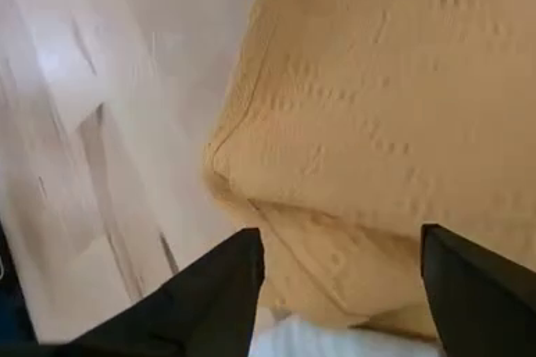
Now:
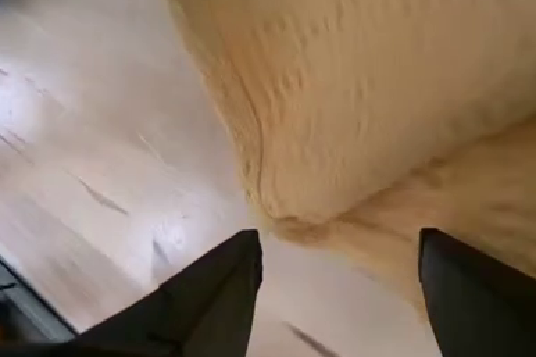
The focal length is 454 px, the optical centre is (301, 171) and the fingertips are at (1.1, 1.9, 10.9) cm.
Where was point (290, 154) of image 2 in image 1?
[253, 147]
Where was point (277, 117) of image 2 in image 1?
[261, 115]
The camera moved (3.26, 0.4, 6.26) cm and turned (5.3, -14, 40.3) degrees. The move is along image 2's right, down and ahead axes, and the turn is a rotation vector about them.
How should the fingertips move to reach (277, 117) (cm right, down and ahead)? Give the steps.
In image 1: (261, 115)
Lens distortion: small
With the camera's turn undone = (261, 115) rotated by (-5.3, 14, -40.3) degrees = (351, 155)
Shift in x = 351 - 277 = 74 px
Pixels from centre = 351 - 301 = 50 px
Depth = (focal length * move right - pixels from centre * move ahead) / shift = (454 * 3.26 - 50 * 6.26) / 74 = (1480.04 - 313) / 74 = 1167.04 / 74 = 15.8 cm
Right of the camera = (x - centre x) * depth / focal length = (277 - 301) * 15.8 / 454 = -0.8 cm
Down from the camera = (y - centre y) * depth / focal length = (117 - 171) * 15.8 / 454 = -1.9 cm
From the fingertips = (right, down, depth) - fingertips = (-0.8, -1.9, 15.8) - (1.1, 1.9, 10.9) = (-1.9, -3.8, 4.9) cm
Between the fingers? no
